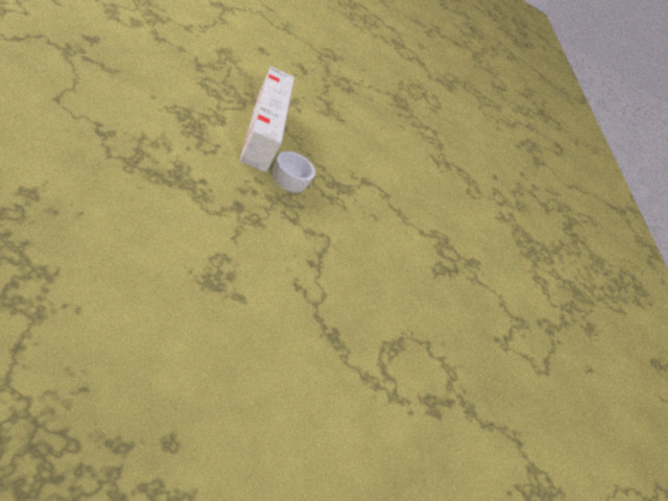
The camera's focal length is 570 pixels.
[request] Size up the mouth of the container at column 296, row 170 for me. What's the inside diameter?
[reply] around 4.1 centimetres
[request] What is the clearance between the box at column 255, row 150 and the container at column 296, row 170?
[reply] around 0.5 centimetres
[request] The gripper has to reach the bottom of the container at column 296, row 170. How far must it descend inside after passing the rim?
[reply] around 1.8 centimetres
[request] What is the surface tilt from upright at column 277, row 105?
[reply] around 90 deg
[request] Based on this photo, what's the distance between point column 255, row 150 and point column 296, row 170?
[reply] around 6.3 centimetres
